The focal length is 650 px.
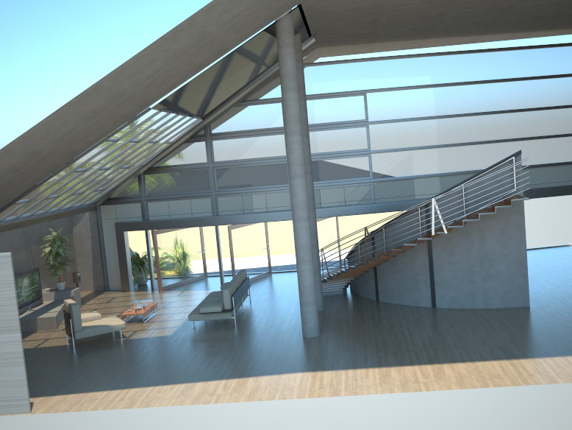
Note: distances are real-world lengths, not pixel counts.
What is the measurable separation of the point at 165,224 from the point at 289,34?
916cm

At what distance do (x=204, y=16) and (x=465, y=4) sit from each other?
7.20m

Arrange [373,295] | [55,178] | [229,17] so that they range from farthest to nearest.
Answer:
[373,295] > [55,178] > [229,17]

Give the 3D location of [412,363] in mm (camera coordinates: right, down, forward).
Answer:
(2326, 2715, 11905)

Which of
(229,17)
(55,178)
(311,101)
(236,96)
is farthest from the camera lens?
(311,101)

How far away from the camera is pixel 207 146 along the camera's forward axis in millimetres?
20523

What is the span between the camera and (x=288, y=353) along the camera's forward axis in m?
13.3

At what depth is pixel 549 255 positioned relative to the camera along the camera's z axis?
21.2 m

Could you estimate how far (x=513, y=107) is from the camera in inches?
795

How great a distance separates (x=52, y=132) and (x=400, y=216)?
27.3 ft

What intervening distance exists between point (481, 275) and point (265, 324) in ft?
17.1

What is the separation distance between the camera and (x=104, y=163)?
16.4m

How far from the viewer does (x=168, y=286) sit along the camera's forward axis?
69.8 feet

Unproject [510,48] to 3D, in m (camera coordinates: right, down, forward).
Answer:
(6.97, -5.17, 19.96)

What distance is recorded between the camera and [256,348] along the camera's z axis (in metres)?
13.8

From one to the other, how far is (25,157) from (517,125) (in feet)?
48.1

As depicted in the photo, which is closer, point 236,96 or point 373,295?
point 373,295

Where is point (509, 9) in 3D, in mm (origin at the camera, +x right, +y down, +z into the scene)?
(5559, -5120, 16026)

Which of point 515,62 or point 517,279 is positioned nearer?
point 517,279

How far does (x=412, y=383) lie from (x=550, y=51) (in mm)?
13668

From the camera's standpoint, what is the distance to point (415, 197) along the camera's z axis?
66.3 ft

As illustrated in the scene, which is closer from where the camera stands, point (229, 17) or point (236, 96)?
point (229, 17)

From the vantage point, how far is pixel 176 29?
10464 millimetres
